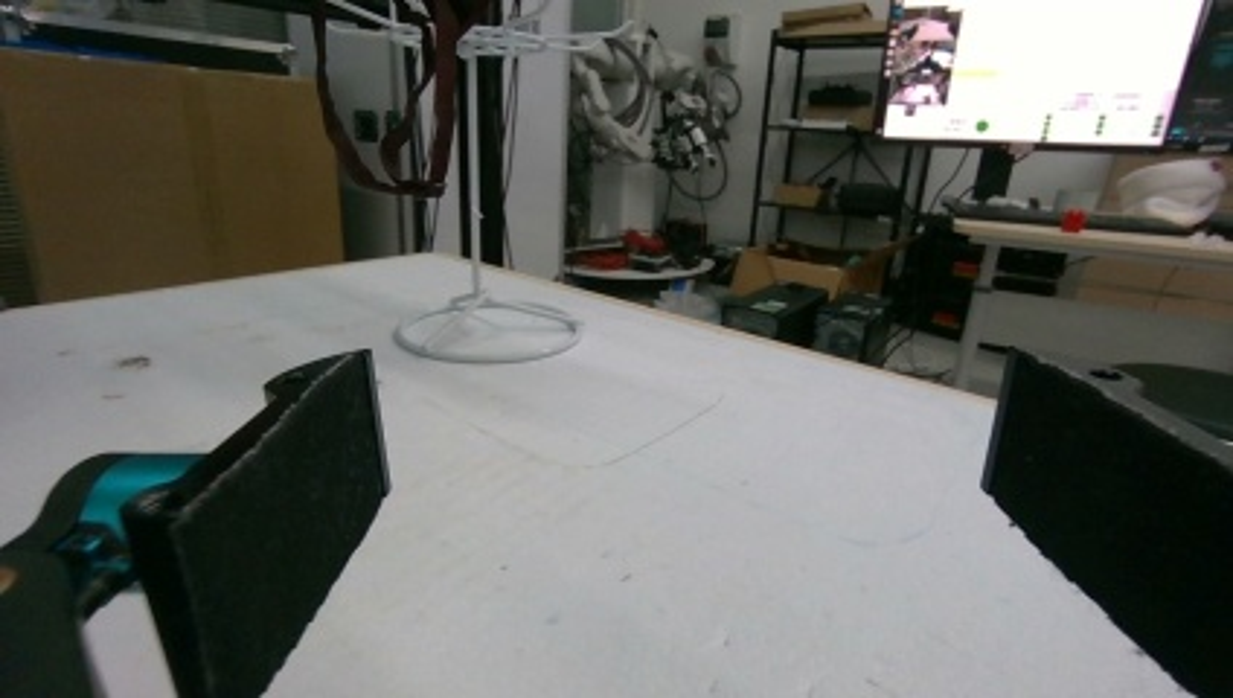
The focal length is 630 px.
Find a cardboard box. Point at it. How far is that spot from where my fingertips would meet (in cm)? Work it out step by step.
Where the fingertips would meet: pixel (666, 384), depth ≈ 11.2 cm
Cardboard box: pixel (836, 269), depth ≈ 251.1 cm
Forward = object depth - fingertip depth = 251.1 - 11.2 = 239.9 cm
Right of the fingertips ≈ 86.4 cm
Down from the fingertips ≈ -32.0 cm
Straight-line distance = sqrt(forward^2 + right^2 + down^2) = sqrt(239.9^2 + 86.4^2 + (-32.0)^2) = 257.0 cm
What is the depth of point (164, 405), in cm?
34.1
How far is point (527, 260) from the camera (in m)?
2.505
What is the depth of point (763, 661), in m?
0.195
